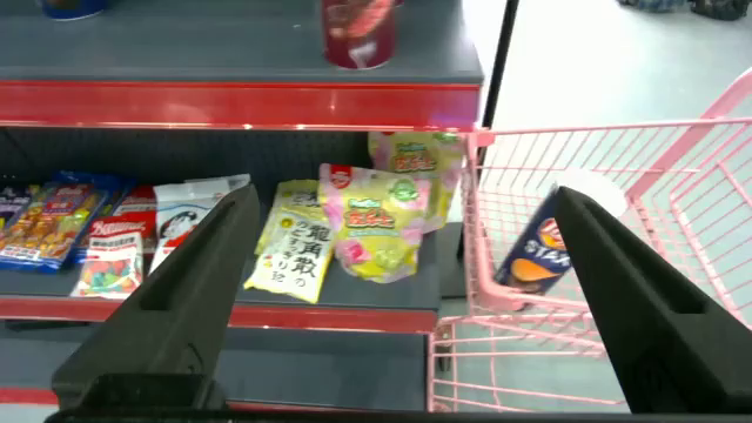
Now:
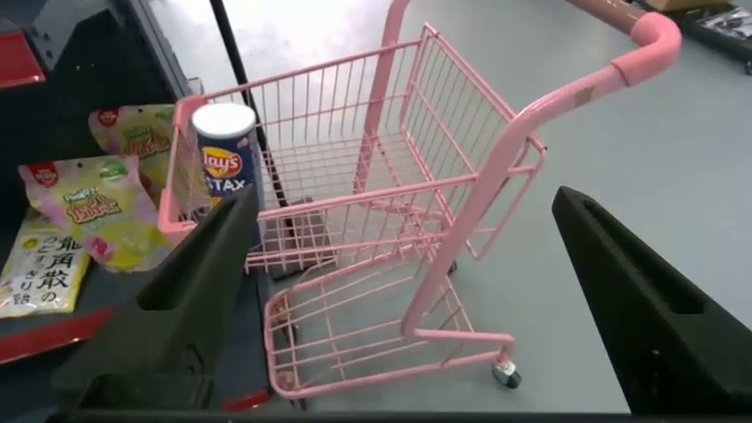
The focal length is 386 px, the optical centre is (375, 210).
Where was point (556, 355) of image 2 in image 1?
out of view
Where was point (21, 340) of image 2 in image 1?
[270, 313]
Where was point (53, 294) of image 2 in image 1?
[303, 281]
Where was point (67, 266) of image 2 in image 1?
[316, 256]
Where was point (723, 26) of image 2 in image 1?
out of view
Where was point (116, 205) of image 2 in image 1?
[392, 222]
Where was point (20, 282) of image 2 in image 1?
[278, 260]
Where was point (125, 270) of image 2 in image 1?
[362, 277]
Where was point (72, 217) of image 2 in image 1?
[345, 220]
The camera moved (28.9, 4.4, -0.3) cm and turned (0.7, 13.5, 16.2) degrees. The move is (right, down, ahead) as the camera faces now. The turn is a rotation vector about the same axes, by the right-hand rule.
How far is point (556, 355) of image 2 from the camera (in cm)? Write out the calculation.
In image 1: out of view, so can't triangulate
Depth by eye ≈ 113.2 cm
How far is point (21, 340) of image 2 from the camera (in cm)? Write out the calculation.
In image 1: (270, 313)
Lens distortion: small
Without the rotation = (270, 313) rotated by (-0.7, -13.5, -16.2) degrees = (203, 369)
Parallax in x = 203 − 21 = 182 px
Pixels from centre = 203 − 375 = -172 px
Depth = (focal length × move right − pixels from centre × move ahead) / parallax = (386 × 28.9 − (-172) × (-0.3)) / 182 = (11155.4 − 51.6) / 182 = 11103.8 / 182 = 61.0 cm
